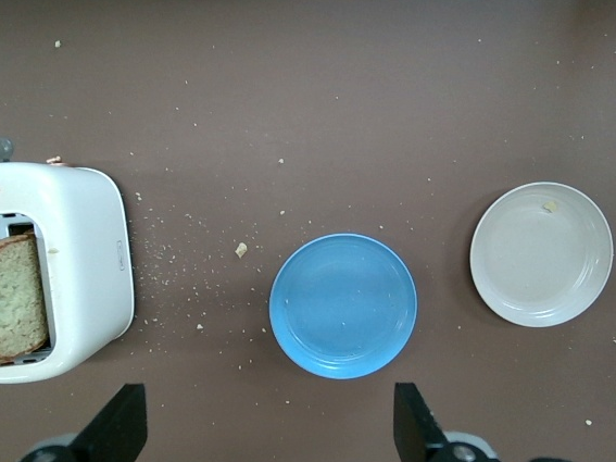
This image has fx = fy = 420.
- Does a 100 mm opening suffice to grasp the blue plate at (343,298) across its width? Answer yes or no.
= No
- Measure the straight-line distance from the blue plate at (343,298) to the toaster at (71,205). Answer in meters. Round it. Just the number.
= 0.35
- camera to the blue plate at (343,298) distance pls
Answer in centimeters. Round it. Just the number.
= 58
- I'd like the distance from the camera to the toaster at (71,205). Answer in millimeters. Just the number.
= 426
